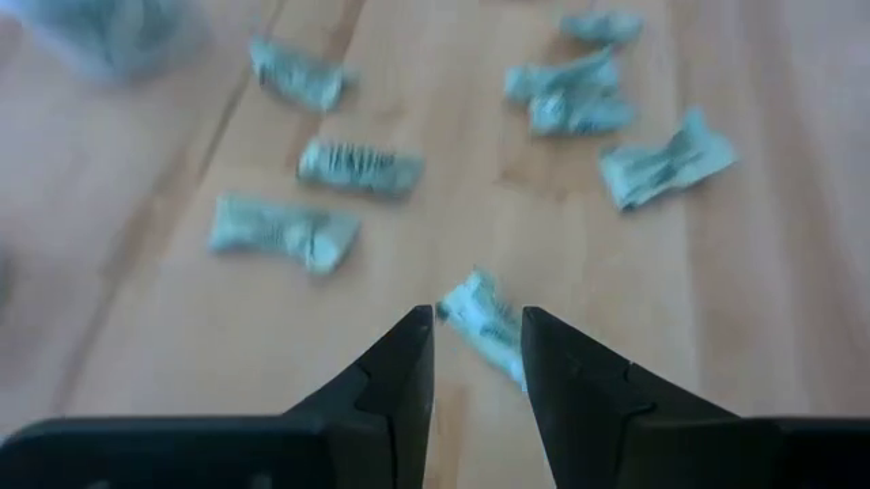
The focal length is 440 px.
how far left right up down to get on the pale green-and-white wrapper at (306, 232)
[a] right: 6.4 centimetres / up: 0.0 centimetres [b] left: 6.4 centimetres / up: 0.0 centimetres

b

